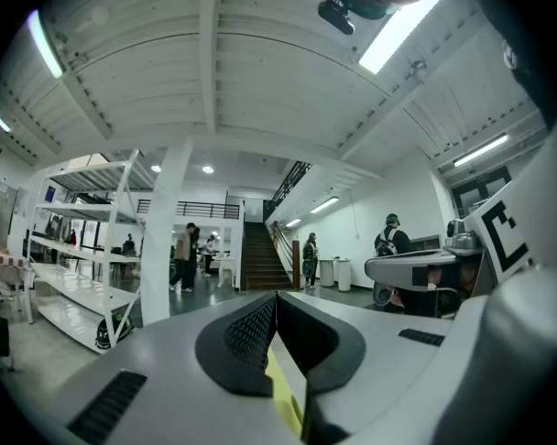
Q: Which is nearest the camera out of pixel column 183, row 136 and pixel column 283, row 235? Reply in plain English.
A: In the depth comparison of pixel column 183, row 136 and pixel column 283, row 235, the closer one is pixel column 183, row 136.
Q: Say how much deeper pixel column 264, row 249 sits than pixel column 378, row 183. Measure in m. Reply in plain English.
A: The additional distance from the camera to pixel column 264, row 249, beyond pixel column 378, row 183, is 2.38 meters.
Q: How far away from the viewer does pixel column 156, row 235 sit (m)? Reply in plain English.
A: From the lens, pixel column 156, row 235 is about 1.17 meters away.
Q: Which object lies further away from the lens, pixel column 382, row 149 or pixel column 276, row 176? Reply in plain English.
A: Between pixel column 382, row 149 and pixel column 276, row 176, the more distant from the lens is pixel column 276, row 176.
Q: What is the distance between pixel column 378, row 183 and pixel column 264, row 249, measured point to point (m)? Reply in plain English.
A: The distance separating pixel column 378, row 183 and pixel column 264, row 249 is roughly 4.11 meters.
